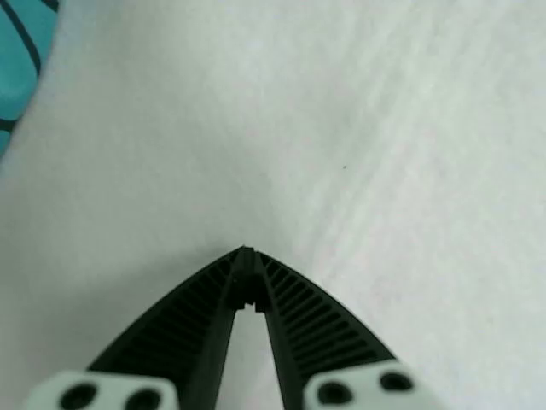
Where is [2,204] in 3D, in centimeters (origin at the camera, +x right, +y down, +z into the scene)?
(-10.0, 0.0, 14.3)

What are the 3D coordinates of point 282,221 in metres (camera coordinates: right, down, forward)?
(0.003, 0.006, 0.131)

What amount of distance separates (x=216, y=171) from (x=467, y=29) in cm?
9.2

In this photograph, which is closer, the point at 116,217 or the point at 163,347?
the point at 163,347

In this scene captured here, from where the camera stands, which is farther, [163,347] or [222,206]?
[222,206]

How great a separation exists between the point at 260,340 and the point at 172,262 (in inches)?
1.62

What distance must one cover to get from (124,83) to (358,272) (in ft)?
0.34

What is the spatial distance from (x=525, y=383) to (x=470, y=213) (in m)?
0.06

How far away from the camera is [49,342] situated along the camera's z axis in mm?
144

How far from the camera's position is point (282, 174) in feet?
0.43

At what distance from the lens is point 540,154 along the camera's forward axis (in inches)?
4.76

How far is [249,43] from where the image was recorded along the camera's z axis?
129mm

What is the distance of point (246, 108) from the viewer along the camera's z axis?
0.427 ft

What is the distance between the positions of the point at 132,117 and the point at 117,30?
0.03 m

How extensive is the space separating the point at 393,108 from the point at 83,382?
0.366ft

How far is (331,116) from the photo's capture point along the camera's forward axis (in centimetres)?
12.7

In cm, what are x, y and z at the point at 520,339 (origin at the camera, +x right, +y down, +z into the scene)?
(8.0, 4.3, 12.5)

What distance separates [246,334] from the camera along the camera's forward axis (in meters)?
0.14

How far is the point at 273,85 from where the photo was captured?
0.422ft

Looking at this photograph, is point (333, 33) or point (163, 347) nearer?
point (163, 347)

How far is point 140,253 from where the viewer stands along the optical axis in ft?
0.45
